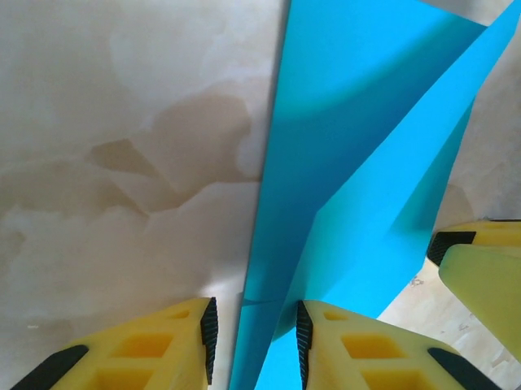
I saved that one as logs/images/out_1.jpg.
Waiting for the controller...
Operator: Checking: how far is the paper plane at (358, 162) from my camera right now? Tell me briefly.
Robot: It's 0.103 metres away.
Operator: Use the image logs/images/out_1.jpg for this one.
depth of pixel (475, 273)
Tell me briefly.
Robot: The camera is 0.112 metres from pixel (475, 273).
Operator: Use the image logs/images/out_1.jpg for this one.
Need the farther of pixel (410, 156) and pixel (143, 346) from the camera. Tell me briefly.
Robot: Pixel (410, 156) sits farther back.
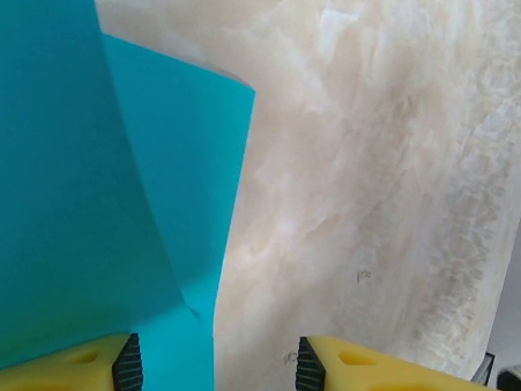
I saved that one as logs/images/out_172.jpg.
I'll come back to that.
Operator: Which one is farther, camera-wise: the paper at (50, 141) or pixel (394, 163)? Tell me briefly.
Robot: Probably pixel (394, 163).
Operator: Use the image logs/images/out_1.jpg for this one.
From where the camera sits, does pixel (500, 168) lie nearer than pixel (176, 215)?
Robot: no
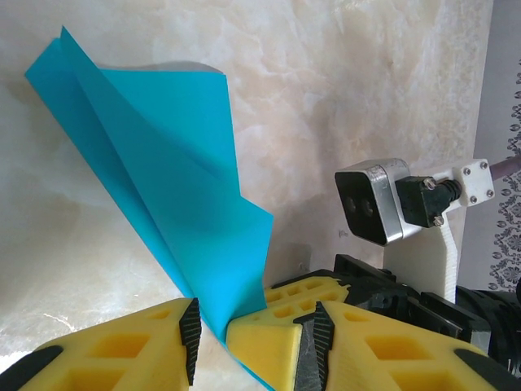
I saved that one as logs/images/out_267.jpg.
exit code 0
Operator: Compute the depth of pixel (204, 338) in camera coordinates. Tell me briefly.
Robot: Looks like 0.158 metres.
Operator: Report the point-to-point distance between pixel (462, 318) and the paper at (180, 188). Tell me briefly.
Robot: About 0.131 metres.
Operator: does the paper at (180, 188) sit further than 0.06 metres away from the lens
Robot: yes
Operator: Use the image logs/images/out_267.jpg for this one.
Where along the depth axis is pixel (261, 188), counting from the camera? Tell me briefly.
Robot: Maybe 0.175 metres.
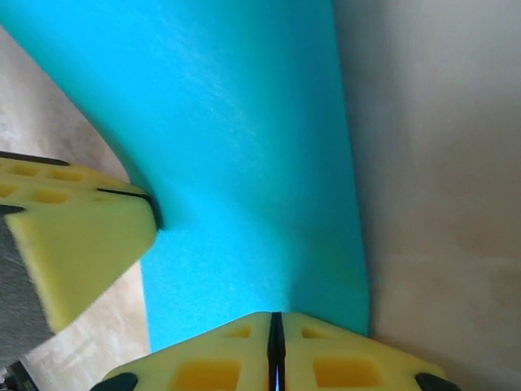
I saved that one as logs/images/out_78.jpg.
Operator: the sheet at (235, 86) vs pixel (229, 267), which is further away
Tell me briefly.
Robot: Pixel (229, 267) is the farther one.
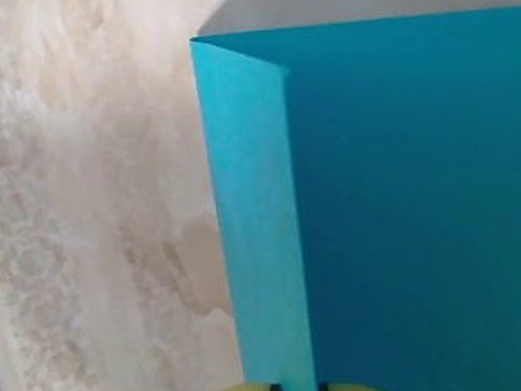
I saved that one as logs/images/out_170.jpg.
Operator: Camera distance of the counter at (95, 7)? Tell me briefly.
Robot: 0.186 metres or so.
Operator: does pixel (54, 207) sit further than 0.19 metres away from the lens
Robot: yes
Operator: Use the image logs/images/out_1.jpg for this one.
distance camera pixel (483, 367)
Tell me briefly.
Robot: Looks like 0.240 metres.
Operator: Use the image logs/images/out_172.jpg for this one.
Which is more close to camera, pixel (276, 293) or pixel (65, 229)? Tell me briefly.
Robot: The closer one is pixel (65, 229).
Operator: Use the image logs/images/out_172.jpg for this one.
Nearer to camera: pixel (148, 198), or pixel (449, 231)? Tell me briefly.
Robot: Pixel (148, 198) is closer.
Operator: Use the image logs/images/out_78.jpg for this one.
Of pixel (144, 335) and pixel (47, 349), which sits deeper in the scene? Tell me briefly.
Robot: Pixel (47, 349) is farther.
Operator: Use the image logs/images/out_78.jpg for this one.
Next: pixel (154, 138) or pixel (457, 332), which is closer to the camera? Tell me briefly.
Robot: The nearer one is pixel (457, 332).
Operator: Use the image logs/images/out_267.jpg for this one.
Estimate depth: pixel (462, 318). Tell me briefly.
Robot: Maybe 0.135 metres.
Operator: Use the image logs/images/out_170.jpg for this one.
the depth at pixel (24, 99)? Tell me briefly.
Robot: The camera is 0.283 metres from pixel (24, 99).
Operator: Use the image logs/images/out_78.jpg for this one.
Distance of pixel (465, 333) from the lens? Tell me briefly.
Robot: Its depth is about 0.066 metres.
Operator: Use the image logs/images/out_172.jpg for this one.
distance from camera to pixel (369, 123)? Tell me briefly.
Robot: Looks like 0.165 metres.
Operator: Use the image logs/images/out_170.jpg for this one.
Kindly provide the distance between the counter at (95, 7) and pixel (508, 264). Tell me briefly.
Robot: About 0.148 metres, straight-line.
